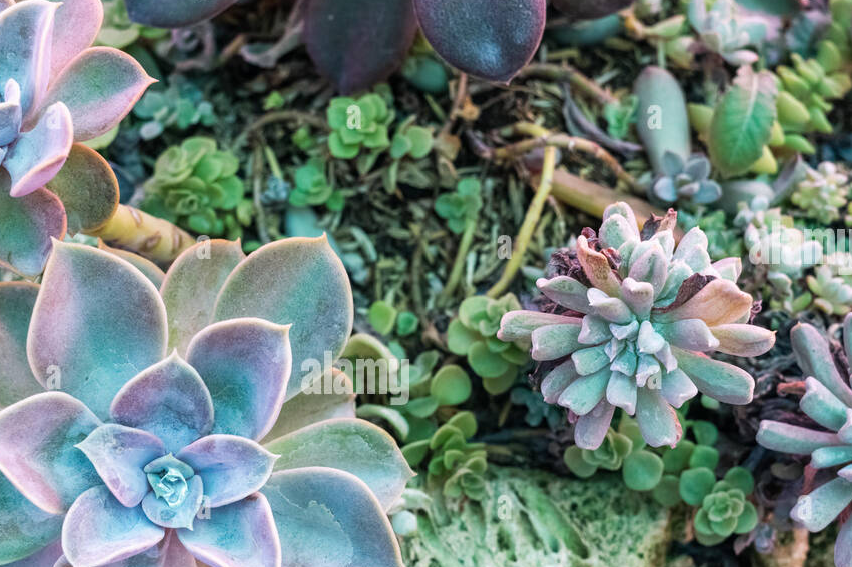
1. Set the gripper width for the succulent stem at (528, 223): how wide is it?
about 4 millimeters
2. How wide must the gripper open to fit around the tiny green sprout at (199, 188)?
about 24 millimeters
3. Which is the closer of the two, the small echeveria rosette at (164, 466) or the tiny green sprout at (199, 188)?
the small echeveria rosette
